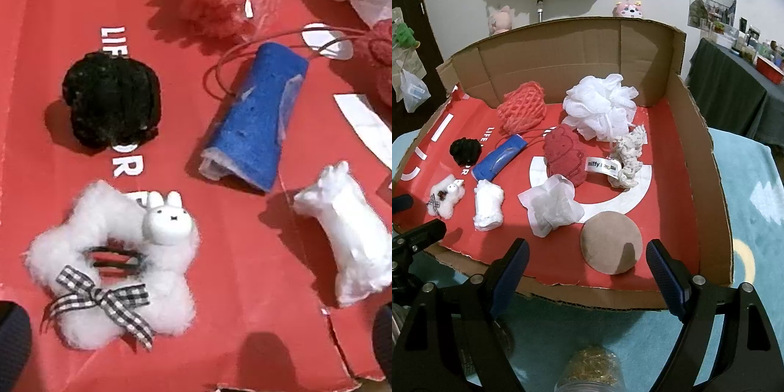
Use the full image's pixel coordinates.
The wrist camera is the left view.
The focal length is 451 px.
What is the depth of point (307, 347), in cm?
14.8
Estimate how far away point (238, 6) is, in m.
0.196
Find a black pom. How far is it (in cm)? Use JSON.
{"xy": [112, 101], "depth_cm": 16.5}
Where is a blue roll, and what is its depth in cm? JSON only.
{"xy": [257, 119], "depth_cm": 17.8}
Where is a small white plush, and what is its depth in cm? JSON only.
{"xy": [350, 234], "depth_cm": 14.9}
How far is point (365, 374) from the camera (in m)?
0.140
